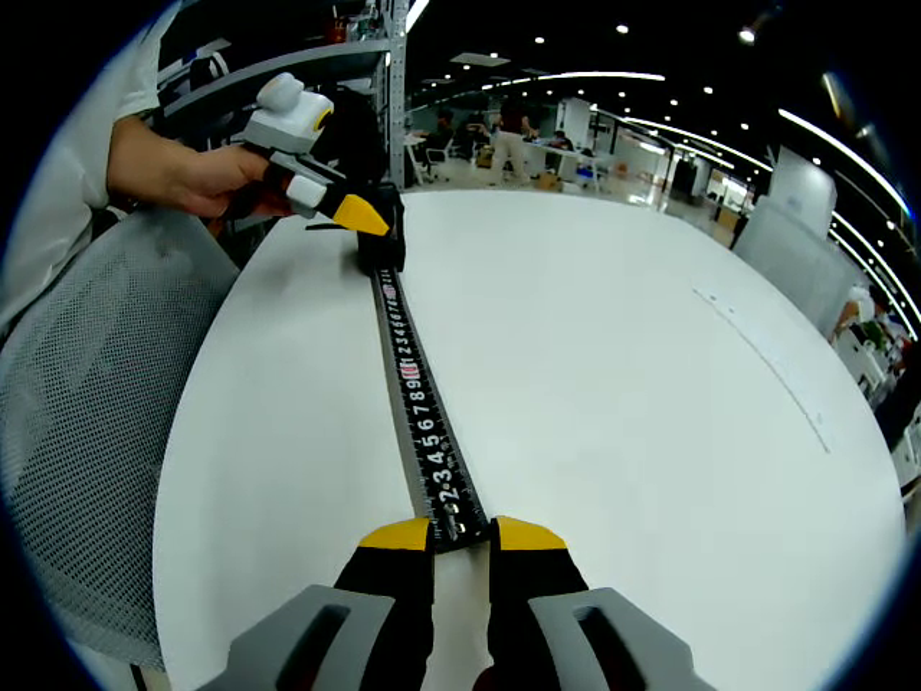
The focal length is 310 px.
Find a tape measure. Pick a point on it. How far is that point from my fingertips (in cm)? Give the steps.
Where the fingertips would meet: pixel (475, 503), depth ≈ 12.5 cm
Tape measure: pixel (433, 459), depth ≈ 14.4 cm
Ahead = object depth - fingertip depth = 14.4 - 12.5 = 1.9 cm
Right of the fingertips ≈ -2.0 cm
Down from the fingertips ≈ -1.5 cm
Total distance = √(ahead² + right² + down²) = √(1.9² + (-2.0)² + (-1.5)²) = 3.1 cm
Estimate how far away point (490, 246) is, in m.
0.359
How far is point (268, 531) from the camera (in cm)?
10.8
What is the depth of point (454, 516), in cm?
11.4
